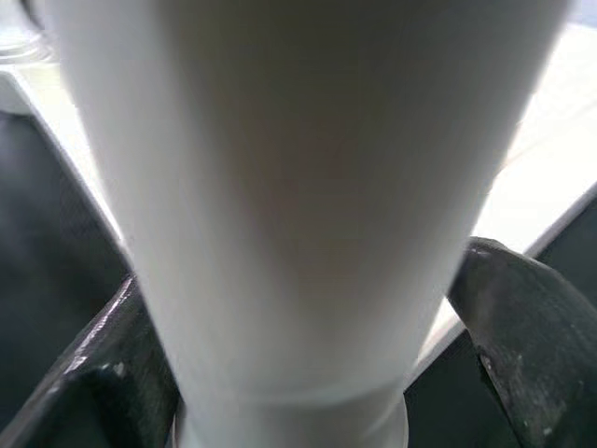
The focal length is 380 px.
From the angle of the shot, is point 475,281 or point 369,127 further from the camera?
point 475,281

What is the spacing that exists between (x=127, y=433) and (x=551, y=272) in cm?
7.4

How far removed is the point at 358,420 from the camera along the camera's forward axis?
0.063 meters

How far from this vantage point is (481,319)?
78mm

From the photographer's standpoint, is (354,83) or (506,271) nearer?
(354,83)

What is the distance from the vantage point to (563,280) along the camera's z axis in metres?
0.060

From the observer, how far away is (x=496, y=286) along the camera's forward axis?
7.2 cm

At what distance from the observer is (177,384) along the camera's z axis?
0.068 meters

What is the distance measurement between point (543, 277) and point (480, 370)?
0.031 meters

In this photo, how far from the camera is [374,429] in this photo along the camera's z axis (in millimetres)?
70

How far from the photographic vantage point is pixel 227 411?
59 mm

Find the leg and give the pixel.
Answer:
(299, 186)

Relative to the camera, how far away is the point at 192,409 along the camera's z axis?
66mm

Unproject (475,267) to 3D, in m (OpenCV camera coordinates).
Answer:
(0.035, 0.009, 0.075)

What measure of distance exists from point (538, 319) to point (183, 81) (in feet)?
0.228

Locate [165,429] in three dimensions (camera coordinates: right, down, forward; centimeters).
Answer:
(-2.4, 3.8, 6.8)

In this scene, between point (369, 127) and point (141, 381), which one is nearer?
point (369, 127)
